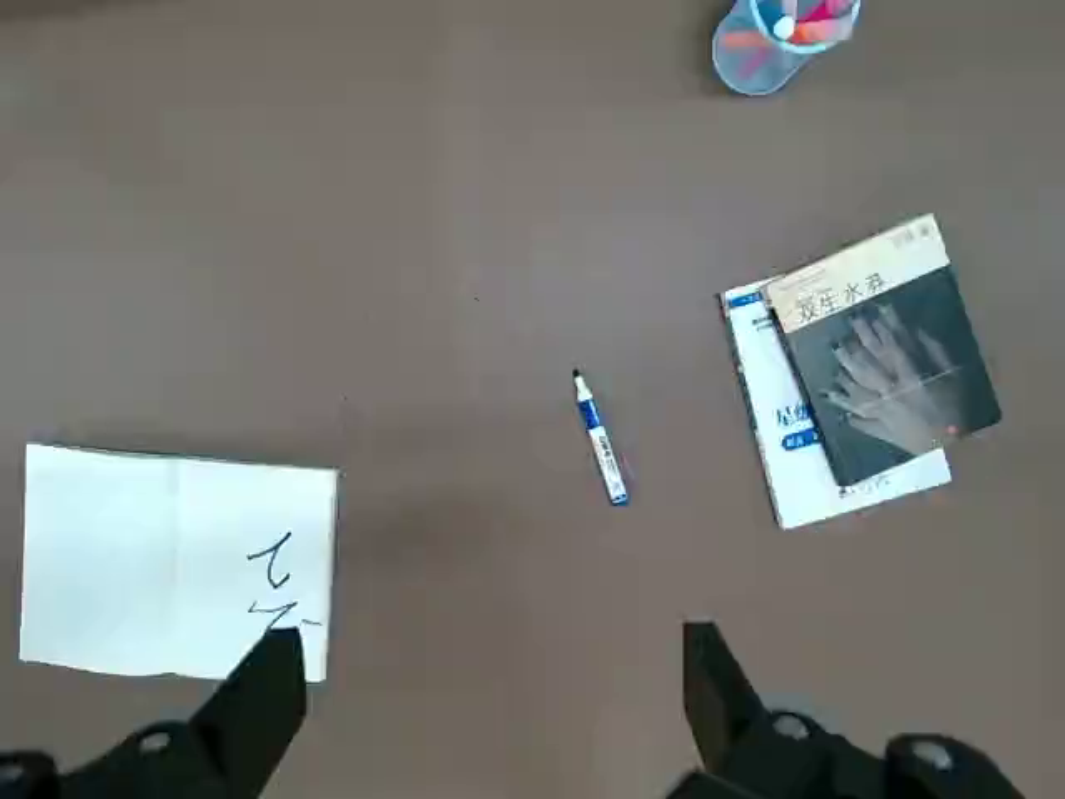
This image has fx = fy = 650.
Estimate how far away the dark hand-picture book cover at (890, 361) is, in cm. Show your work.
Real size: about 20.7 cm
Edge pixels: (847, 249), (924, 451)
Size in the image = sqrt((924 - 847)^2 + (451 - 249)^2) = 216 px
Depth = focal length * real size / size in the image = 650 * 20.7 / 216 = 62.3 cm
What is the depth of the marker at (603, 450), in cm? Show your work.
Real size: about 13.8 cm
Edge pixels: (576, 369), (622, 505)
Size in the image = sqrt((622 - 576)^2 + (505 - 369)^2) = 144 px
Depth = focal length * real size / size in the image = 650 * 13.8 / 144 = 62.3 cm
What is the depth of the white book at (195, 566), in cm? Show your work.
Real size: about 29.1 cm
Edge pixels: (23, 556), (332, 575)
Size in the image = sqrt((332 - 23)^2 + (575 - 556)^2) = 310 px
Depth = focal length * real size / size in the image = 650 * 29.1 / 310 = 61.0 cm
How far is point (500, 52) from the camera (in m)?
0.59
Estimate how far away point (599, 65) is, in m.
0.60
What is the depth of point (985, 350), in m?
0.63
